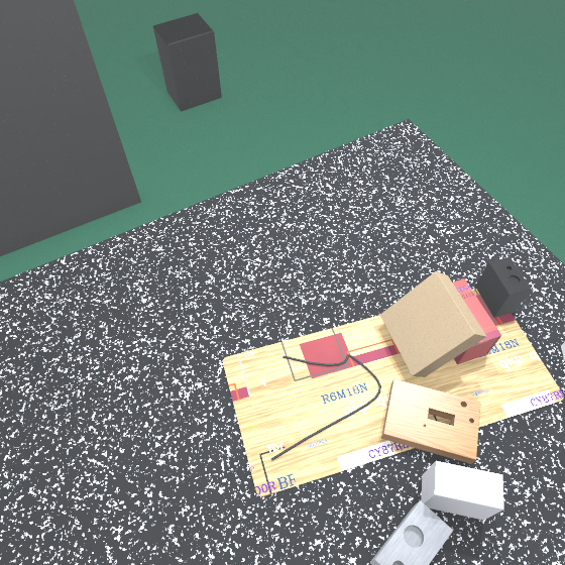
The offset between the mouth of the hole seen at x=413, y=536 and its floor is 8 mm.
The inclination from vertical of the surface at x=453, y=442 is 90 deg.
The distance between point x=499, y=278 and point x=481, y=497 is 318 mm.
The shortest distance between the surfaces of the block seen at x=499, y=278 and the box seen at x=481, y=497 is 260 mm.
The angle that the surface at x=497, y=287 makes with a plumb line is 1 deg.
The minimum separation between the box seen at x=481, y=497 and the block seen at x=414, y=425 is 27 mm.
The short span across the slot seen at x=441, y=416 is 16 mm.
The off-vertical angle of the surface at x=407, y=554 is 90 deg.
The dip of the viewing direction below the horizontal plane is 56 deg.
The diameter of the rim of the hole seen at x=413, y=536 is 23 mm.
